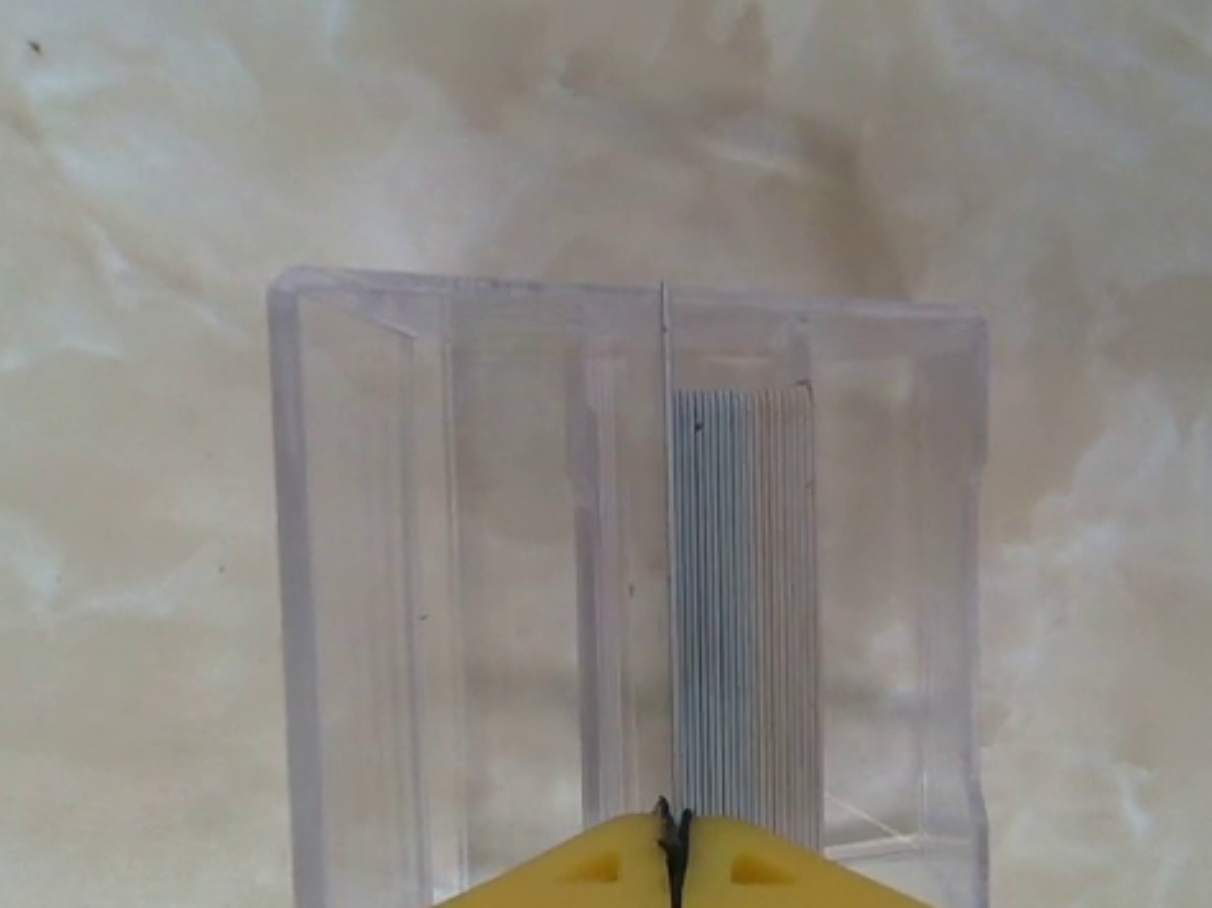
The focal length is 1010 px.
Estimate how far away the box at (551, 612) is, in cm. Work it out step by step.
Physical size ≈ 13.3 cm
Edges: (285, 614), (977, 611)
Size in the image = √((977 − 285)² + (614 − 611)²) = 692 px
Depth = focal length × physical size ÷ size in the image = 1010 × 13.3 ÷ 692 = 19.4 cm
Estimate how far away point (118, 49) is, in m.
0.16
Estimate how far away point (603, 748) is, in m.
0.18
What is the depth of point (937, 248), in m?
0.20
